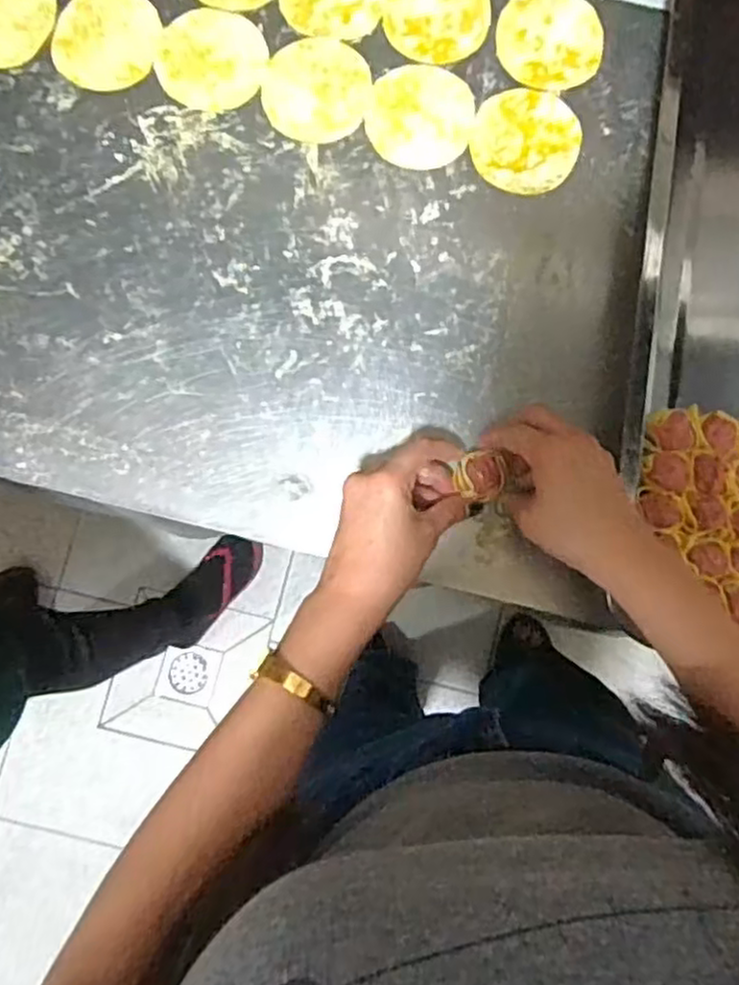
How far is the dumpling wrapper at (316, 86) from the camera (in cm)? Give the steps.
Edge pixels: (260, 92), (370, 92)
Real size: about 8.6 cm
Size in the image = 370 - 260 = 110 px
Focal length: about 710 px
Distance = focal length * real size / size in the image = 710 * 8.6 / 110 = 55.5 cm
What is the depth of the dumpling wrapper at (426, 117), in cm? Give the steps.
Edge pixels: (363, 117), (475, 117)
Real size: about 8.7 cm
Size in the image = 475 - 363 = 112 px
Distance = focal length * real size / size in the image = 710 * 8.7 / 112 = 55.2 cm
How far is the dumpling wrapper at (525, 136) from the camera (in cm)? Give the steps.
Edge pixels: (468, 142), (582, 142)
Real size: about 8.8 cm
Size in the image = 582 - 468 = 114 px
Distance = focal length * real size / size in the image = 710 * 8.8 / 114 = 54.8 cm
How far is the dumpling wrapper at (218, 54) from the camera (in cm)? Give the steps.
Edge pixels: (155, 60), (268, 60)
Real size: about 8.8 cm
Size in the image = 268 - 155 = 113 px
Distance = focal length * real size / size in the image = 710 * 8.8 / 113 = 55.3 cm
